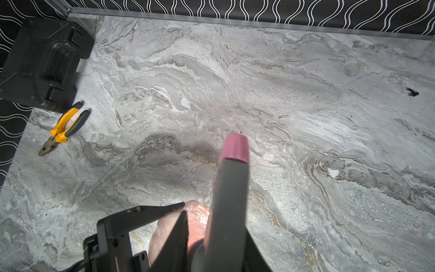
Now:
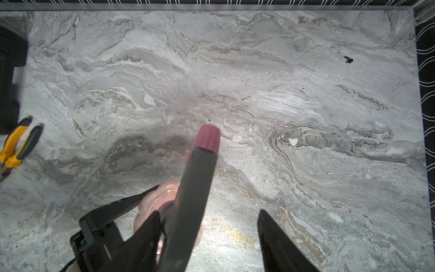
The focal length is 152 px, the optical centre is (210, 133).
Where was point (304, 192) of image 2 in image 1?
[341, 235]
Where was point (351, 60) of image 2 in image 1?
[416, 93]
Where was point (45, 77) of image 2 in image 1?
[101, 69]
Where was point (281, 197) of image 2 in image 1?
[311, 233]
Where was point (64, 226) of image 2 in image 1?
[88, 206]
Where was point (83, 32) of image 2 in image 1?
[139, 36]
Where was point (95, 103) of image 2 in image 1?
[137, 98]
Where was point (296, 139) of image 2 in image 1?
[337, 171]
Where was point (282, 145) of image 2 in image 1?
[319, 174]
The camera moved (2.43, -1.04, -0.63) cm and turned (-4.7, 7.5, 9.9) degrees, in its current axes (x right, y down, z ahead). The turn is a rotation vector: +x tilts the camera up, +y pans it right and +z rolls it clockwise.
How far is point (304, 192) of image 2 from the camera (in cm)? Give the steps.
Same point in image 1: (341, 235)
Lens distortion: small, but non-square pixels can throw off triangulation
Depth by eye ≈ 34.7 cm
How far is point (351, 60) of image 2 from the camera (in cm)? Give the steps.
Same point in image 1: (416, 93)
Lens distortion: small, but non-square pixels can throw off triangulation
Depth by eye ≈ 37.1 cm
